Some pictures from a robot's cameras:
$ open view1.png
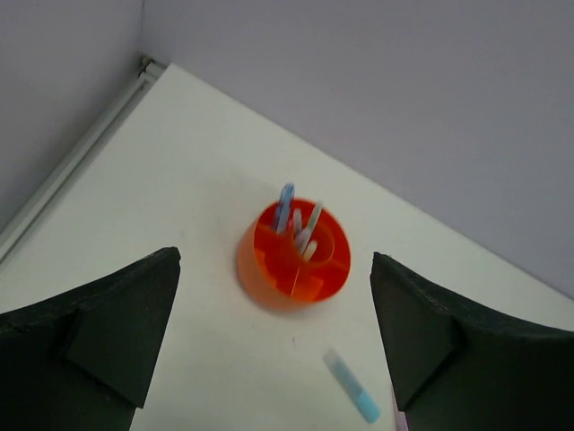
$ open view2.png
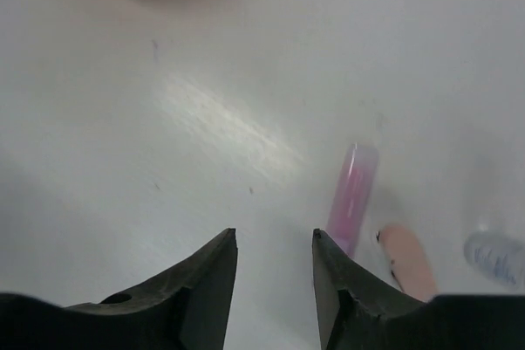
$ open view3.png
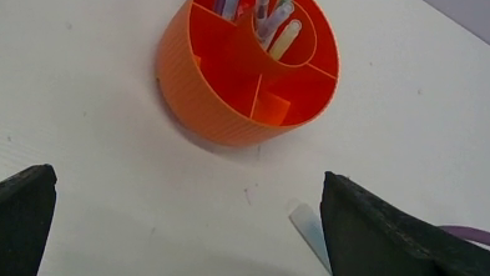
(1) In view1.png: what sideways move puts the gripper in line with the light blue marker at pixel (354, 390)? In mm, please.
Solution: 105 millimetres to the right
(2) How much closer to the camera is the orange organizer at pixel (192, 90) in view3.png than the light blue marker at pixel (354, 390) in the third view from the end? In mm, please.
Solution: 123 millimetres
